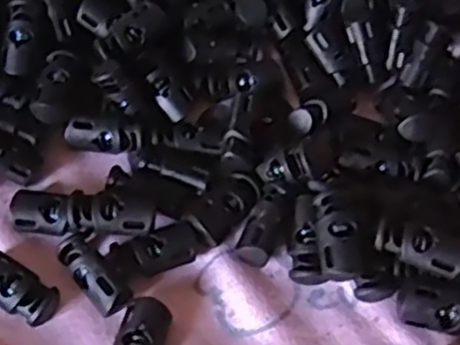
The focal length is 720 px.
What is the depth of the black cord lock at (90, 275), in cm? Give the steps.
Endpoints: (64, 238), (121, 309)
Physical span ~ 2.8 cm
Span in pixels = sqrt((121 - 64)**2 + (309 - 238)**2) = 91 px
Depth = focal length * physical span / span in pixels = 720 * 2.8 / 91 = 22.2 cm
